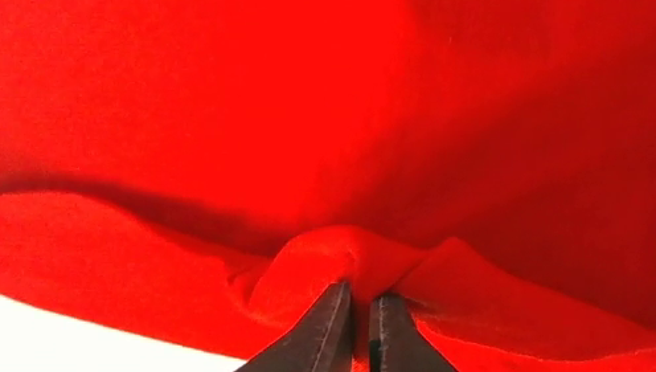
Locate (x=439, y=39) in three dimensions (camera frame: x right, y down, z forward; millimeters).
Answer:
(39, -51, 199)

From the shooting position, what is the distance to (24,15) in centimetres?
31.0

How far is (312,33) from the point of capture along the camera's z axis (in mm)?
228

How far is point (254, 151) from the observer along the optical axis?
0.273 meters

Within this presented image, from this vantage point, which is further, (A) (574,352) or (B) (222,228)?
(B) (222,228)

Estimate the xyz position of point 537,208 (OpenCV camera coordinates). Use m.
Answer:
(0.078, 0.008, 0.205)

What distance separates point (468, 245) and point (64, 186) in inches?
10.00

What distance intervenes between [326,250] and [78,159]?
16.6 cm

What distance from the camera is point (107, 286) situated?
0.369m

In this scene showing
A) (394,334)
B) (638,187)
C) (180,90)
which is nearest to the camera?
(394,334)

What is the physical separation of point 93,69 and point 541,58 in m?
0.222

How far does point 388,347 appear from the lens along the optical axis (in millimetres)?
96

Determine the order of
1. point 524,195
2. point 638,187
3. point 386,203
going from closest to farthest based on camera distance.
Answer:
point 638,187, point 524,195, point 386,203

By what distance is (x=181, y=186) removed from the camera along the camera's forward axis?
30.5 centimetres

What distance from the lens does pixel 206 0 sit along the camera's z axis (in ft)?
0.810

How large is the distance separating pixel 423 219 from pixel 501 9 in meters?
0.087

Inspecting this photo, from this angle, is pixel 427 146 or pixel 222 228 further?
pixel 222 228

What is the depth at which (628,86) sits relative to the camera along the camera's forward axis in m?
0.173

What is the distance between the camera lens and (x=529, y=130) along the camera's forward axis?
19.5cm

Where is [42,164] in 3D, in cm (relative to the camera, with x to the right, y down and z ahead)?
(-17.1, -1.2, 35.8)

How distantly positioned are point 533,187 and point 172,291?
0.223 meters

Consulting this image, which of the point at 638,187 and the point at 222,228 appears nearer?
the point at 638,187

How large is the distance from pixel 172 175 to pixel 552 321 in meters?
0.201
